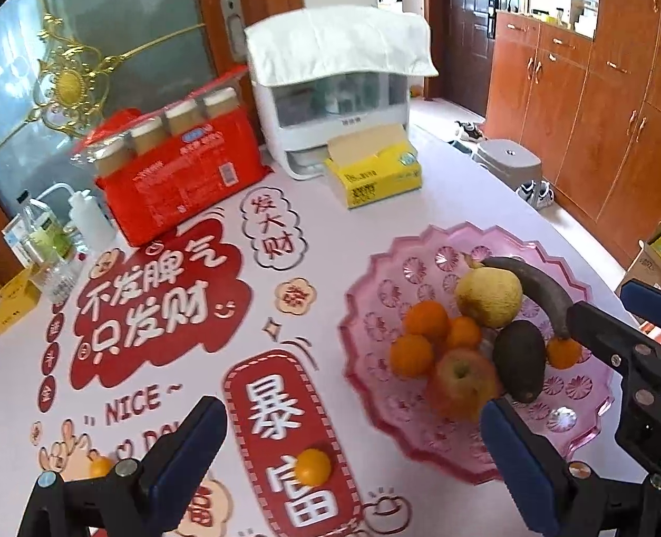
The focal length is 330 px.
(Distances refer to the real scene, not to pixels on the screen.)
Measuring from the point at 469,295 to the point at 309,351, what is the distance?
7.05 inches

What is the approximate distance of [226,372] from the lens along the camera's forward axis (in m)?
0.34

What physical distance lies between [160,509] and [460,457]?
8.54 inches

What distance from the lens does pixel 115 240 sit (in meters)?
0.56

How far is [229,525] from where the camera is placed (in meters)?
0.22

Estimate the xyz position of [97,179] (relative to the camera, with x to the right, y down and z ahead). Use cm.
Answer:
(-38.3, -15.9, 41.9)

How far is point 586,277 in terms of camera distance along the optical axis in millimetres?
363

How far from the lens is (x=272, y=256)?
0.45 m

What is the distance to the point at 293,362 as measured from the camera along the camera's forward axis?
1.107 feet

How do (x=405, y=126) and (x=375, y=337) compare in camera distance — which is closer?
(x=375, y=337)

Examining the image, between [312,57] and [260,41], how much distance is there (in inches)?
3.13

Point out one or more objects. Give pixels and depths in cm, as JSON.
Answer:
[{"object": "pink tray", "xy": [378, 291], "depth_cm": 32.4}, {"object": "tabletop", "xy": [457, 202], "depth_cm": 49.2}, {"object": "small orange", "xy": [313, 468], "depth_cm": 23.6}]

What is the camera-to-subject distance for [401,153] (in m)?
0.48

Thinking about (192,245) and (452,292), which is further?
(192,245)

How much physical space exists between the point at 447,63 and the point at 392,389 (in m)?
3.33

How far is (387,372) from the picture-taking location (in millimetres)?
277

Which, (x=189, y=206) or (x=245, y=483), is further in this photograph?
(x=189, y=206)

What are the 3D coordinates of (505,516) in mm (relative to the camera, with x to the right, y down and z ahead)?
(159, 221, 197)
